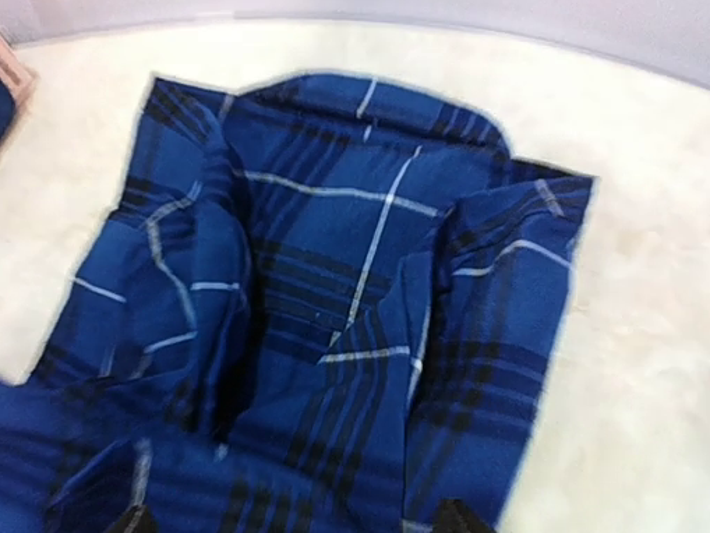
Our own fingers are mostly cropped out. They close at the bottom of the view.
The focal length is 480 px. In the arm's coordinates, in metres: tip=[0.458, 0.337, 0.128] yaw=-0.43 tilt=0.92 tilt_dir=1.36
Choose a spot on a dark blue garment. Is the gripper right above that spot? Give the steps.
Dark blue garment: at (297, 350)
Where the gripper would land: (354, 517)
Gap right in the image ≈ -0.025 m
Gap up in the image ≈ 0.074 m
Image right, in the arm's axes = (cos(yaw), sin(yaw)) = (cos(-0.43), sin(-0.43)) = (0.909, -0.417)
Image up, in the arm's axes = (-sin(yaw), cos(yaw)) = (0.417, 0.909)
Move = gap right × image right + gap up × image up = -0.025 × (0.909, -0.417) + 0.074 × (0.417, 0.909) = (0.008, 0.078) m
Target = tip + move = (0.458, 0.337) + (0.008, 0.078) = (0.466, 0.415) m
Length of the move = √(0.008² + 0.078²) = 0.078 m
Lined up (within 0.02 m)? 0.078 ≥ 0.02, so no
